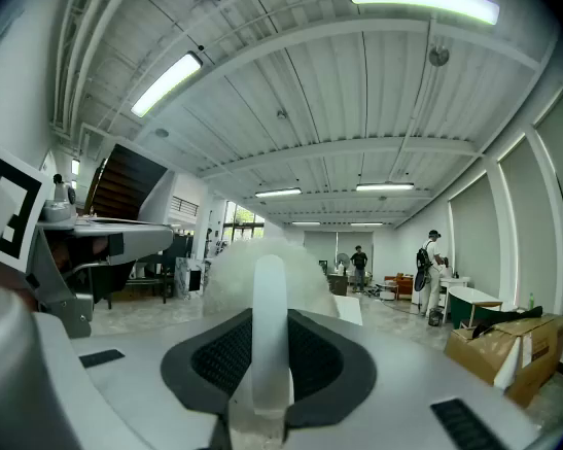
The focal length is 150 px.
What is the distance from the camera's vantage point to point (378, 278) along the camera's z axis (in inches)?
199.46

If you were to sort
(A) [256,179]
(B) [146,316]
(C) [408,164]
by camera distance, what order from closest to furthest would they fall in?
(B) [146,316], (C) [408,164], (A) [256,179]

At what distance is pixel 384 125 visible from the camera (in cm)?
180.0

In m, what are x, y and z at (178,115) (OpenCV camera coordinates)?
(-1.538, -1.696, 1.809)

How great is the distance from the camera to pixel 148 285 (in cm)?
226.5

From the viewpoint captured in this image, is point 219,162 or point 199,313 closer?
point 199,313

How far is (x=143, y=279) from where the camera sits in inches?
79.53

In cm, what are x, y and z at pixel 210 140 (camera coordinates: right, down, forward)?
(-125.6, -153.7, 244.4)

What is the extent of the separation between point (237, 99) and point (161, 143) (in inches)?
75.05

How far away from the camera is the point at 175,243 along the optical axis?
3109mm

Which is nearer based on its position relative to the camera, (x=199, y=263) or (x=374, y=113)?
(x=374, y=113)

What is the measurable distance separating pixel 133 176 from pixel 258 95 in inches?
130.09

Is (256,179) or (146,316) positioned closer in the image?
(146,316)

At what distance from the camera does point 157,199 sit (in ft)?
10.259

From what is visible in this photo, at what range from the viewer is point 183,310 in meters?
2.051

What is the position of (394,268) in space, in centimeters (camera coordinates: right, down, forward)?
(417.3, 153.8, 490.7)

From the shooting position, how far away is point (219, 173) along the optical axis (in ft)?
10.575

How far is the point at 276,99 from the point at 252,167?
1.441 metres

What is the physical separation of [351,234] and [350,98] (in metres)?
4.878

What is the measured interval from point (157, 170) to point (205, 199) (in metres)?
1.359

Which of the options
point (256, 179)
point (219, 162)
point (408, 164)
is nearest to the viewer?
point (408, 164)

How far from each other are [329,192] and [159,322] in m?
4.570

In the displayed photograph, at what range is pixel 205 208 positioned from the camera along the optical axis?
3.661 metres
